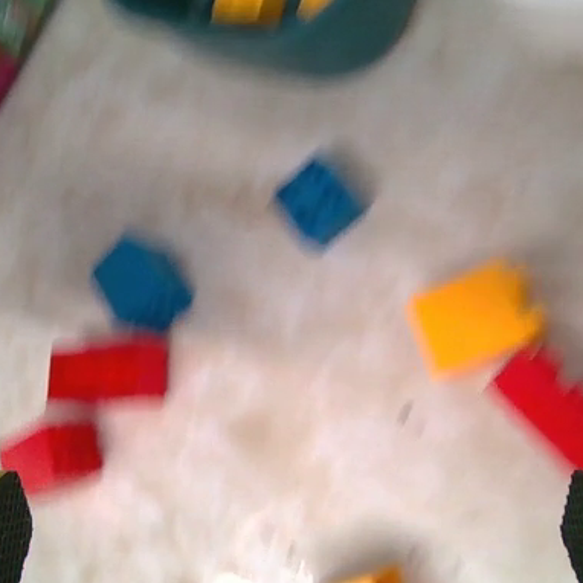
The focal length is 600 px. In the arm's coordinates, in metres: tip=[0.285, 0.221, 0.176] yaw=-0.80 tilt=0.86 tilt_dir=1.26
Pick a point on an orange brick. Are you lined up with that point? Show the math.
Orange brick: at (473, 315)
Going straight down, the gripper lands at: (497, 468)
Error right in the image ≈ 0.003 m
Error up in the image ≈ 0.054 m
Image right, in the arm's axes = (cos(yaw), sin(yaw)) = (cos(-0.80), sin(-0.80)) = (0.697, -0.717)
Image up, in the arm's axes = (-sin(yaw), cos(yaw)) = (0.717, 0.697)
Move = error right * image right + error up * image up = 0.003 * (0.697, -0.717) + 0.054 * (0.717, 0.697) = (0.041, 0.035) m
Target = tip + move = (0.285, 0.221) + (0.041, 0.035) = (0.326, 0.256) m
Distance to move = sqrt(0.041^2 + 0.035^2) = 0.054 m
Lined up (within 0.02 m)? 0.054 >= 0.02, so no
